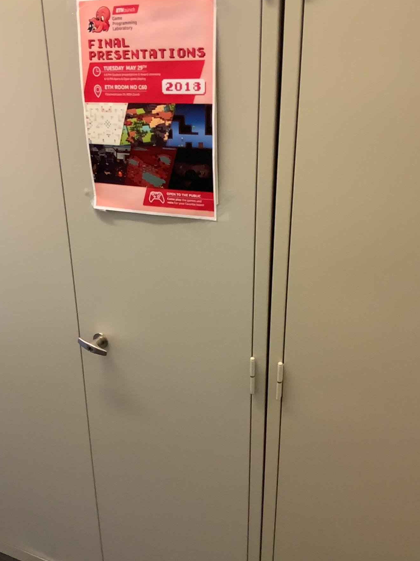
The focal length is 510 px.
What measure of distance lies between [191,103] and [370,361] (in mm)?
615

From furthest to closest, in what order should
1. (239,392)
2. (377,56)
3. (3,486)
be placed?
(3,486), (239,392), (377,56)

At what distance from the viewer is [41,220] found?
1.23m

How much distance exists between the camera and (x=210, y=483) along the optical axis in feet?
4.30

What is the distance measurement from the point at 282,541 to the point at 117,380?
22.3 inches

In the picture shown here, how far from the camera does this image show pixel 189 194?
3.40ft

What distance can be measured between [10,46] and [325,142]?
0.72m

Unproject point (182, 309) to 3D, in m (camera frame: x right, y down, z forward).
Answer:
(-0.06, 0.07, 1.15)

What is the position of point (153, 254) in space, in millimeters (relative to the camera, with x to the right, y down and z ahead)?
(-126, -58, 1130)

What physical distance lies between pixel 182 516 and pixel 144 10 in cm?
123

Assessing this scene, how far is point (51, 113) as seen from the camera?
1.11 m

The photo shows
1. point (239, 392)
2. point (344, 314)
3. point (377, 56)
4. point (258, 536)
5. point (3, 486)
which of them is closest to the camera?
point (377, 56)

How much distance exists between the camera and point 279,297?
3.41ft

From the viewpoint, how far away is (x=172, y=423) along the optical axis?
1.29 metres

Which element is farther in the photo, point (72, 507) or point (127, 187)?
point (72, 507)

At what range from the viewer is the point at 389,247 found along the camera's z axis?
919 mm

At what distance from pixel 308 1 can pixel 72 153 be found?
1.91ft

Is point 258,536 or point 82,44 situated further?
point 258,536

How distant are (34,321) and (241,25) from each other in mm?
910

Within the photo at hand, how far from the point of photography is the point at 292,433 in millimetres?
1148

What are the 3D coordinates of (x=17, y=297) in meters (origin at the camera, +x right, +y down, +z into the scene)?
(-0.52, 0.05, 1.36)

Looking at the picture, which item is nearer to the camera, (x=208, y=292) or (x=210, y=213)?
(x=210, y=213)

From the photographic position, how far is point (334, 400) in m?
1.08
